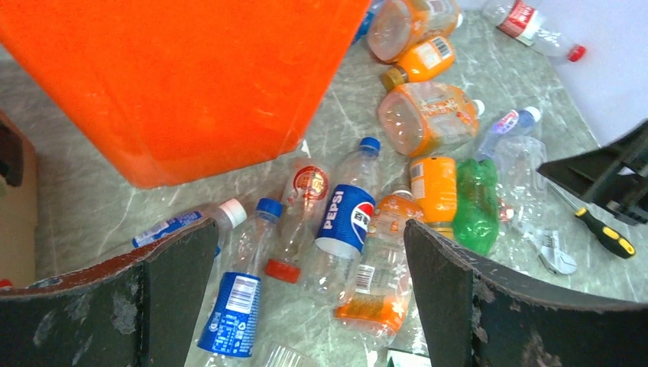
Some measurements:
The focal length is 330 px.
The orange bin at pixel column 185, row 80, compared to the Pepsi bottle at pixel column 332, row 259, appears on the left side in the image.
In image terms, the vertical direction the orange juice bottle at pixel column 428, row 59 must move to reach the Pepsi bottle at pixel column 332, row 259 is down.
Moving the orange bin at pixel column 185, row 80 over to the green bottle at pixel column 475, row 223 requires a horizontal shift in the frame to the right.
